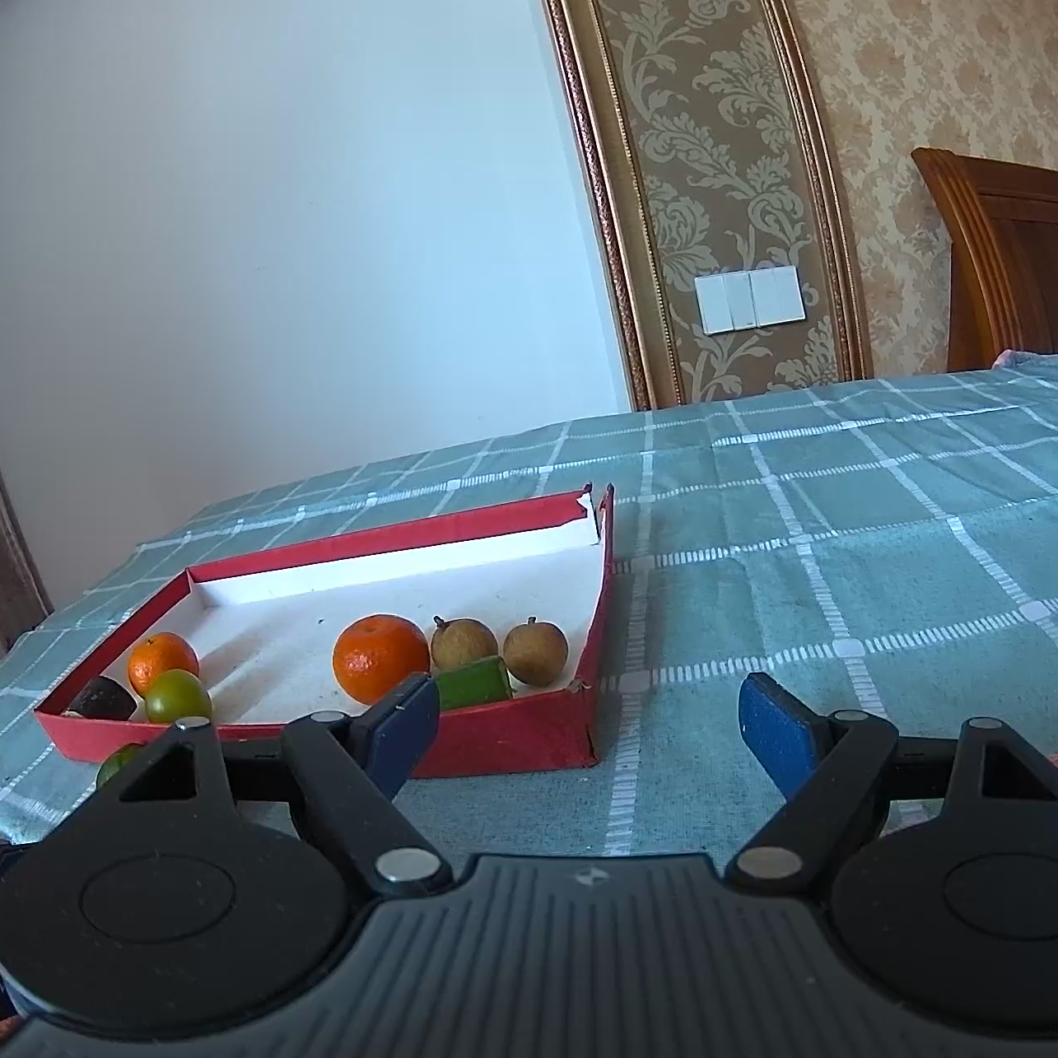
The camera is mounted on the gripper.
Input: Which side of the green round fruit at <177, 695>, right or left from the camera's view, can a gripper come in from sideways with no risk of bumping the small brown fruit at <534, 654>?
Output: Left
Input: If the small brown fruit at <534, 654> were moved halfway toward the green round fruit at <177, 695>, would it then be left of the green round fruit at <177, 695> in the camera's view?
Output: No
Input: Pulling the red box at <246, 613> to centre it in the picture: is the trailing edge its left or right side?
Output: Left
